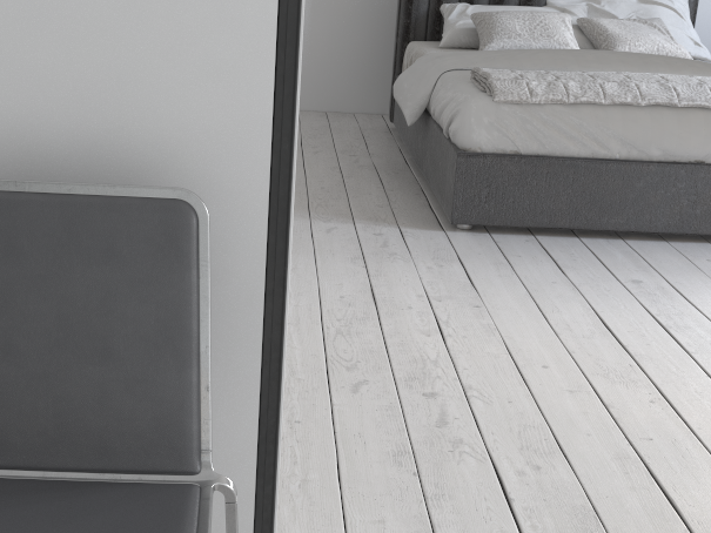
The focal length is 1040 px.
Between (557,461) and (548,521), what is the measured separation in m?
0.26

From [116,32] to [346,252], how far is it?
240cm

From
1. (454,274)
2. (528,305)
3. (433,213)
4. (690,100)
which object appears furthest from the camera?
(433,213)

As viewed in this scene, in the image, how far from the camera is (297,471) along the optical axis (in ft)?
7.36

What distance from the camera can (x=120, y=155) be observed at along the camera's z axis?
4.57 ft

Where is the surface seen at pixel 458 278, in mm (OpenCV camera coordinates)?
(346, 40, 3536)

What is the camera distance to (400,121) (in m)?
5.65

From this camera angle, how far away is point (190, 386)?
1322 millimetres

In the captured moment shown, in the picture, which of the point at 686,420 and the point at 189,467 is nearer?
the point at 189,467

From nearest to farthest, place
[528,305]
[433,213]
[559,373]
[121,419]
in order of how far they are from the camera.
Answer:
[121,419]
[559,373]
[528,305]
[433,213]

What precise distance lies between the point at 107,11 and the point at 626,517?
4.86 feet

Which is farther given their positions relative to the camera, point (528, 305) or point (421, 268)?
point (421, 268)

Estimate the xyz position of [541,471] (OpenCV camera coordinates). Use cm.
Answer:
(40, 45, 233)

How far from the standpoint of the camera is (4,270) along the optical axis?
50.7 inches

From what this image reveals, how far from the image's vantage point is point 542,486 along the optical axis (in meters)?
2.27

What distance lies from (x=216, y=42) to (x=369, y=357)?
1605mm

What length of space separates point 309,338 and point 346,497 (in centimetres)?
83

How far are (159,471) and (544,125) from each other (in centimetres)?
289

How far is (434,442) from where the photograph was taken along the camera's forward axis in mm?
2423

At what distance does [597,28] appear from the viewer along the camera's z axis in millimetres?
5299

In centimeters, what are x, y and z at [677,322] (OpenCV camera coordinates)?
(99, 17, 329)

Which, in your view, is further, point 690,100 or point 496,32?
point 496,32

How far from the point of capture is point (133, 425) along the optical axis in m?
1.32
